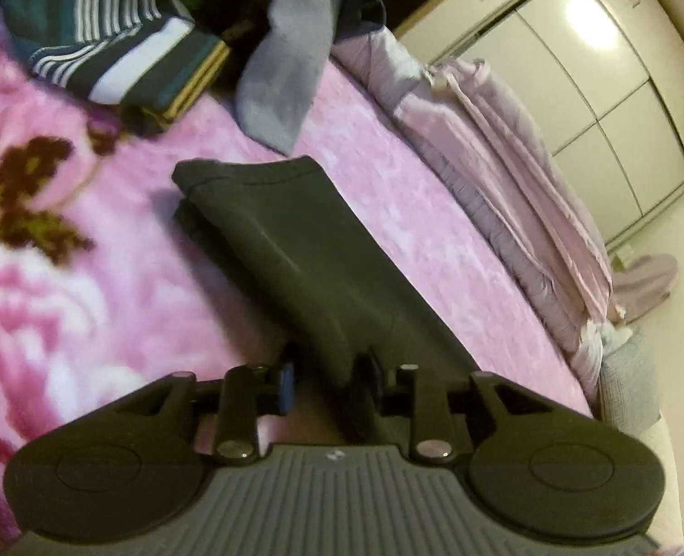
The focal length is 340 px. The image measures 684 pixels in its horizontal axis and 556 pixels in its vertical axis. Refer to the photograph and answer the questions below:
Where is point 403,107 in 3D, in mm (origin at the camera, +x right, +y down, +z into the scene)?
(121, -331, 591)

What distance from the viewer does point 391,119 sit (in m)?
0.68

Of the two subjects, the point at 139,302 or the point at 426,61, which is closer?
the point at 139,302

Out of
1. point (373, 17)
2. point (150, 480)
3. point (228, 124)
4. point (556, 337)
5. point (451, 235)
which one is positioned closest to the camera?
point (150, 480)

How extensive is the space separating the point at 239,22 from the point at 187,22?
47 millimetres

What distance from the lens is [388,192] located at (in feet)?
1.37

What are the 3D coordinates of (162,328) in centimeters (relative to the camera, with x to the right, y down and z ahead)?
(-6.8, 1.9, 11.4)

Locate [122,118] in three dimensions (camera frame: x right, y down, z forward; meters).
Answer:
(-0.122, -0.088, 0.142)

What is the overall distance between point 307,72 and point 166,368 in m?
0.25

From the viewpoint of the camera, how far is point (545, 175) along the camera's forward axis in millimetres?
616

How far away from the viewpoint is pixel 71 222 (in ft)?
0.32

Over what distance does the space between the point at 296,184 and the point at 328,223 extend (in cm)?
3.2

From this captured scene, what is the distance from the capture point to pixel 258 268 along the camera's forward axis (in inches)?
5.32

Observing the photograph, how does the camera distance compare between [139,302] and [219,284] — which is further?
[219,284]

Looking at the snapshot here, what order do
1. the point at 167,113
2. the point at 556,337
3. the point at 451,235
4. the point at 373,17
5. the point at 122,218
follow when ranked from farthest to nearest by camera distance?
1. the point at 556,337
2. the point at 451,235
3. the point at 373,17
4. the point at 167,113
5. the point at 122,218

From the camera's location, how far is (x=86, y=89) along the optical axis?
115 millimetres

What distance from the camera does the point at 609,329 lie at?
112.0 centimetres

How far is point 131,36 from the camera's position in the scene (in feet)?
0.45

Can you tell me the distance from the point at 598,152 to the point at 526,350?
2.08m

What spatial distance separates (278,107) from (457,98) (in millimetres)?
509

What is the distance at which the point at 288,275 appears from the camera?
140 millimetres

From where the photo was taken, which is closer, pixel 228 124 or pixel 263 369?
pixel 263 369

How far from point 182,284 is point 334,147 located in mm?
295
